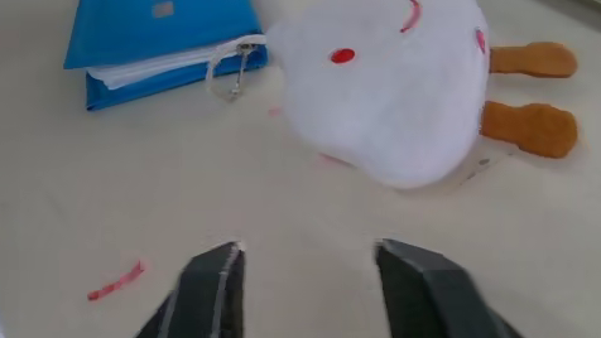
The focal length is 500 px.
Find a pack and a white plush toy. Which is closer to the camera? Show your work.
Pack: pixel (160, 3), depth: about 24.3 cm
White plush toy: pixel (395, 77), depth: about 15.7 cm
Depths: 15.7 < 24.3
Closer to the camera: white plush toy
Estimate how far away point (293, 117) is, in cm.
17.1
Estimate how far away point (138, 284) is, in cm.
16.7
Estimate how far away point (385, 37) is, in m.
0.163
